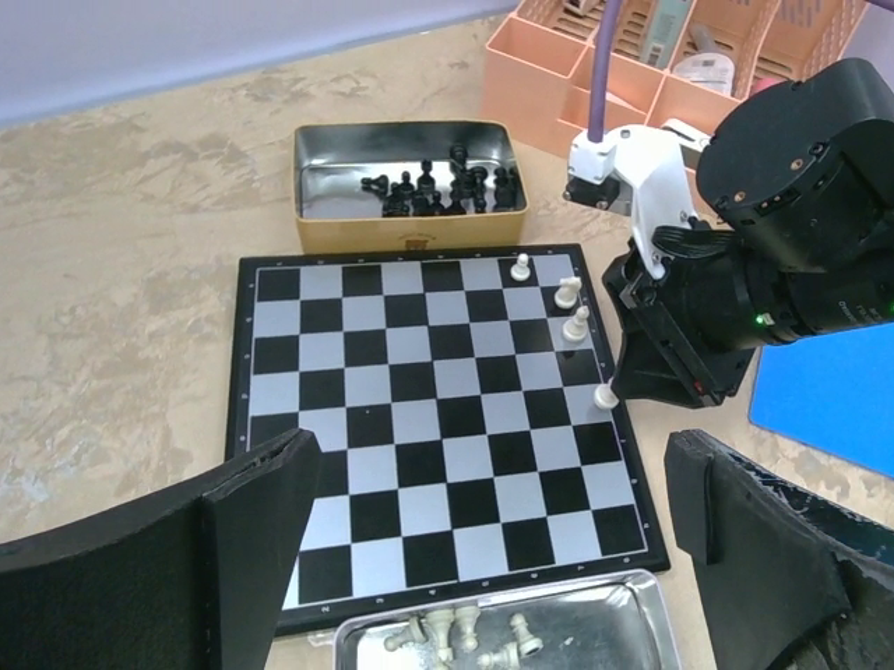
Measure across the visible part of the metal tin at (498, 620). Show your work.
True size: about 19.9 cm
Edge pixels: (349, 620), (668, 620)
Apparent size = 668 - 349 = 319 px
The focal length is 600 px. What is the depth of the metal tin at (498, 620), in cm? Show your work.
Distance = focal length * true size / apparent size = 600 * 19.9 / 319 = 37.4 cm
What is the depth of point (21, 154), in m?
0.51
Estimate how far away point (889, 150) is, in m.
0.20
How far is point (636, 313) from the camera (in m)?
0.32
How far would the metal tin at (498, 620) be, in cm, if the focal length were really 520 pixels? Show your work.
Distance = focal length * true size / apparent size = 520 * 19.9 / 319 = 32.4 cm
